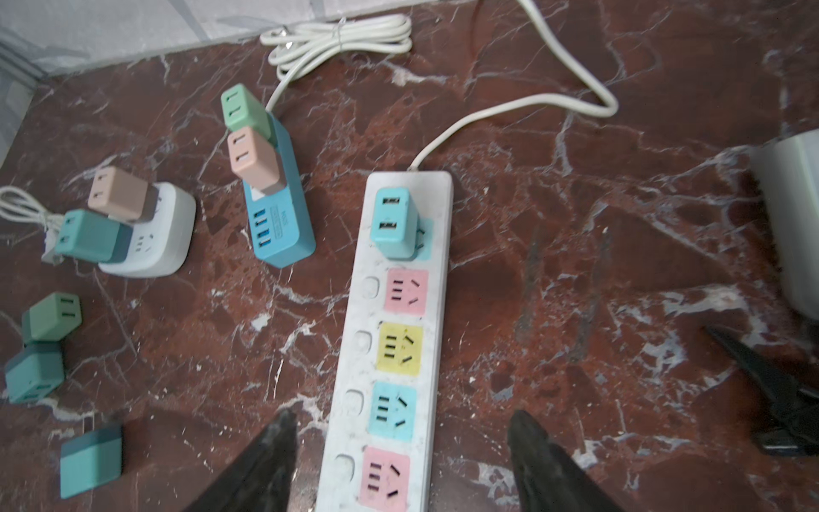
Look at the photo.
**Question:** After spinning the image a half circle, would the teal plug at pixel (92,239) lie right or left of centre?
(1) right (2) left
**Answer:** (1)

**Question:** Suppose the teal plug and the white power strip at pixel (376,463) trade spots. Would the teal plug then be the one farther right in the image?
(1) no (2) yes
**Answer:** (2)

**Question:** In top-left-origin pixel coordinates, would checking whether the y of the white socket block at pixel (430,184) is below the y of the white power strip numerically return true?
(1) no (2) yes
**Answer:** (2)

